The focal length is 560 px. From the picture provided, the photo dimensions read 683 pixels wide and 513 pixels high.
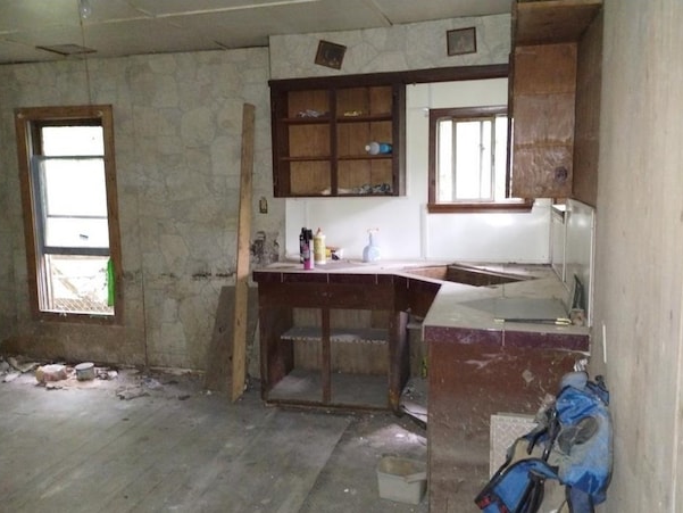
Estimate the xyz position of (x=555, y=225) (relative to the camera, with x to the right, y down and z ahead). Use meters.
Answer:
(1.29, -0.18, 3.40)

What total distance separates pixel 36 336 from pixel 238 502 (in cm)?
309

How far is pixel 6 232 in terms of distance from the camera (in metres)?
4.87

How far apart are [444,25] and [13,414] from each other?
3854mm

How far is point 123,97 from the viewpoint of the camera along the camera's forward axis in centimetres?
447

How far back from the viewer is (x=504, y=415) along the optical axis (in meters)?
2.20

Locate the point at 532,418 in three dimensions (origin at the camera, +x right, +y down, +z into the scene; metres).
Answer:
(0.73, 0.62, 2.16)

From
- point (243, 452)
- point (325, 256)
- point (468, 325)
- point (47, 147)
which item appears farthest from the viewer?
point (47, 147)

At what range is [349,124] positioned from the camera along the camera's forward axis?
13.1 ft

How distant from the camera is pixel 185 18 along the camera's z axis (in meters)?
3.49

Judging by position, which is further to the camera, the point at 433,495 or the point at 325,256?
the point at 325,256

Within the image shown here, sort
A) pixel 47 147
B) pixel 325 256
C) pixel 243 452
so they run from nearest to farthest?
1. pixel 243 452
2. pixel 325 256
3. pixel 47 147

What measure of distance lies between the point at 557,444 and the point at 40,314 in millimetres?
4633

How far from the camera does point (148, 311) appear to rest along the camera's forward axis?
4649 millimetres

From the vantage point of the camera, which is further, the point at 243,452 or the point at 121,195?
the point at 121,195

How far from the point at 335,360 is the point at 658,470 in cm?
323

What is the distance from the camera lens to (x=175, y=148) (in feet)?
14.5

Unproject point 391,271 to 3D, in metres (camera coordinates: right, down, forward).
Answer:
(0.31, 0.09, 3.52)

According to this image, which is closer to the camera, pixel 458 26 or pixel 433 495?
pixel 433 495

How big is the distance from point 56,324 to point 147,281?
0.96 metres

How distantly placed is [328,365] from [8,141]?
335 cm

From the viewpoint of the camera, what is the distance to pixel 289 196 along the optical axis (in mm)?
3939

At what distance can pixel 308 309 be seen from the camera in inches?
166
